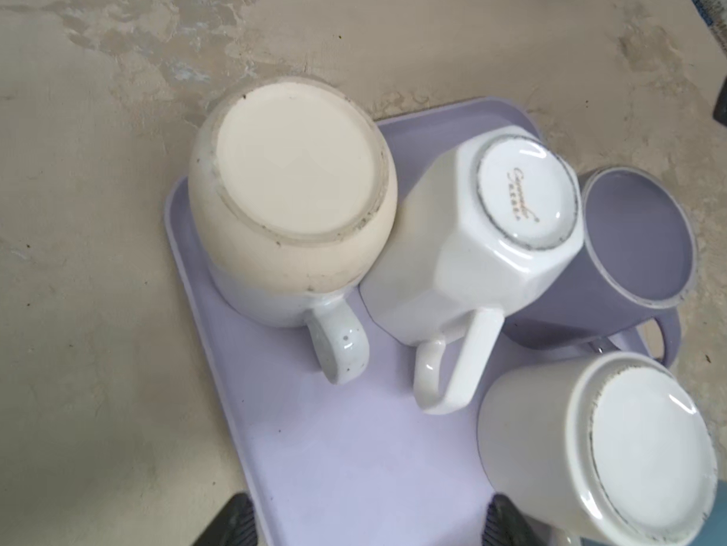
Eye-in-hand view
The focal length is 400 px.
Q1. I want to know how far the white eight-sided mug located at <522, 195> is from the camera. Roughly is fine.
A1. 0.16 meters

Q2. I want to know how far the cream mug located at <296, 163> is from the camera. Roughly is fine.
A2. 0.15 meters

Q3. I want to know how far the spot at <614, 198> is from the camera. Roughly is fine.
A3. 0.20 meters

